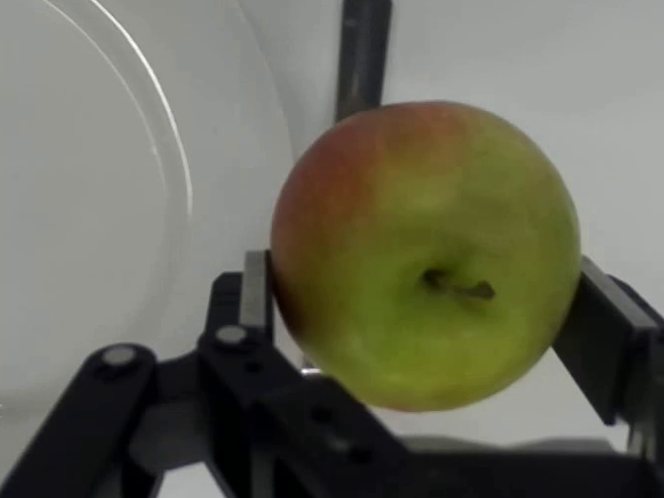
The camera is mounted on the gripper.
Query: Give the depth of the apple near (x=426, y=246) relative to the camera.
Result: The camera sees the apple near (x=426, y=246) at a depth of 0.134 metres.
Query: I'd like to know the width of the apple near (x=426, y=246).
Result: The apple near (x=426, y=246) is approximately 0.065 metres in width.
